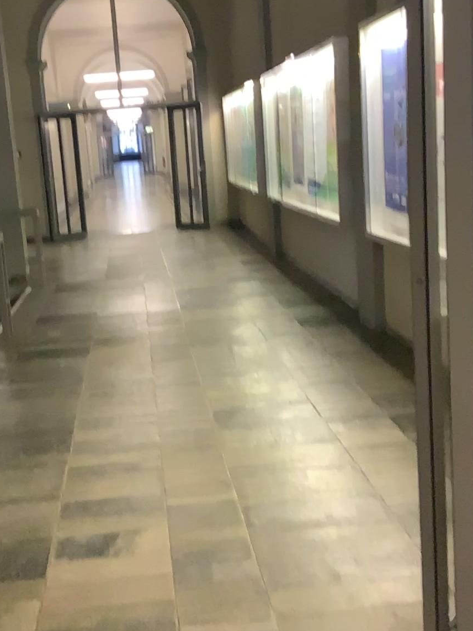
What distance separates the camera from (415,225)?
228 cm

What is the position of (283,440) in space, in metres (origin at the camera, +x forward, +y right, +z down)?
(4.32, 0.22, 0.61)

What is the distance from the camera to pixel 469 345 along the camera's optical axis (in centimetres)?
225

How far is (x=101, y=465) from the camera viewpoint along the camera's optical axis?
413cm

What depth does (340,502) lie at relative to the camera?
3629mm

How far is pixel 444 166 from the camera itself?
2152 mm

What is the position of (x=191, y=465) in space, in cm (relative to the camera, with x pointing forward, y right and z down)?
(408, -21, 69)

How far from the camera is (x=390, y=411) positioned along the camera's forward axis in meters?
4.72

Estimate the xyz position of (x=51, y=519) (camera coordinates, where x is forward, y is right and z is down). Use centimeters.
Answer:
(360, -76, 83)

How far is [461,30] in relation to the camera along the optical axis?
2.03m

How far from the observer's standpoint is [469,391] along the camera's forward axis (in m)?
2.27

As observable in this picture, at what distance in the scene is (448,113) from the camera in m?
2.09
